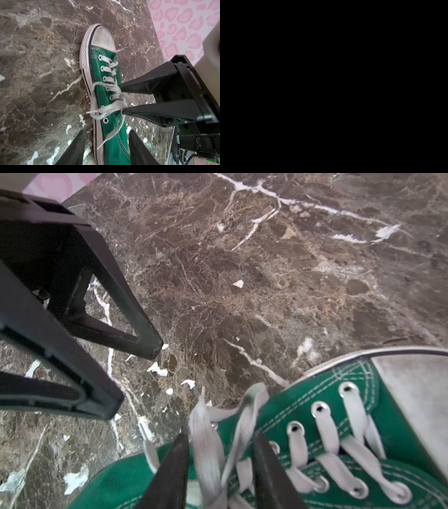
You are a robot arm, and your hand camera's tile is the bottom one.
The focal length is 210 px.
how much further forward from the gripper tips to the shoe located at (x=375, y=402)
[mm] approx. 18 mm
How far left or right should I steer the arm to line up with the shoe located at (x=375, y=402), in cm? right by 8 cm
